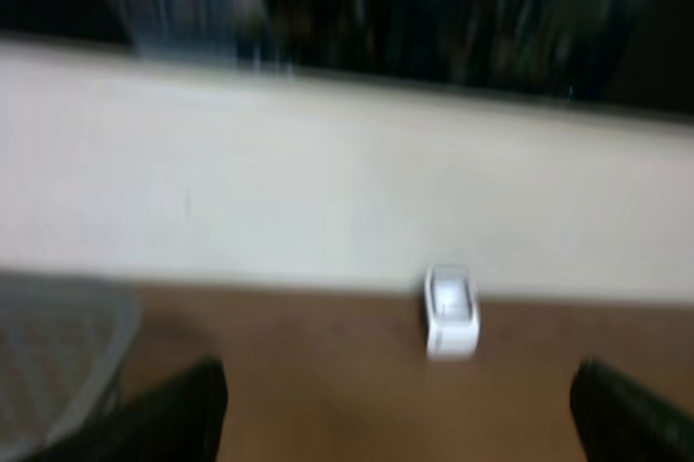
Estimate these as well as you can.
Question: How far are the fingers' ends from the gray plastic basket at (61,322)? Reply in plain English.
Answer: Straight-line range from the fingertips to the gray plastic basket: 17.1 in.

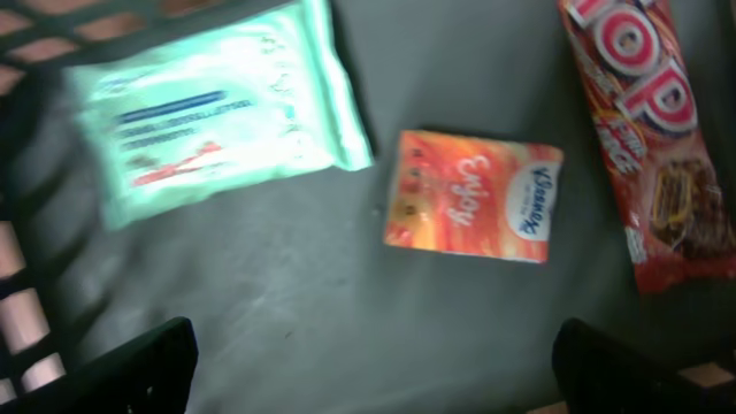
Question: How far are the fingers' ends from the red-brown candy bar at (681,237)? Reply in plain English.
Answer: Straight-line range from the fingertips to the red-brown candy bar: 6.9 in.

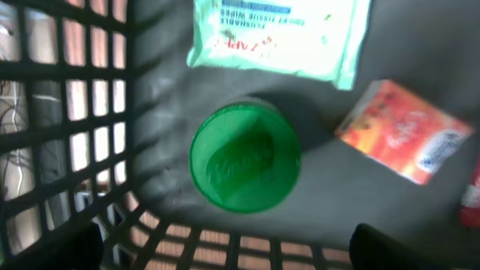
Question: How far are the fingers' ends from the red packet at (396,128)? Reply in plain English.
Answer: Straight-line range from the fingertips to the red packet at (396,128): 6.4 in.

